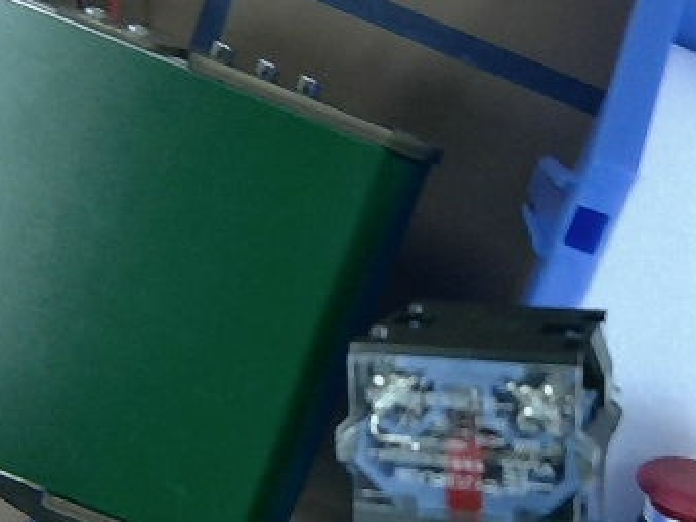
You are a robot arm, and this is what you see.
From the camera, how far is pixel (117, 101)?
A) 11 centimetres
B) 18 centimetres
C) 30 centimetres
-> C) 30 centimetres
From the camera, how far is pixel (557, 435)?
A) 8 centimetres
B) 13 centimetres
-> B) 13 centimetres
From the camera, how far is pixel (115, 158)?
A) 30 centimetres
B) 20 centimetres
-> A) 30 centimetres
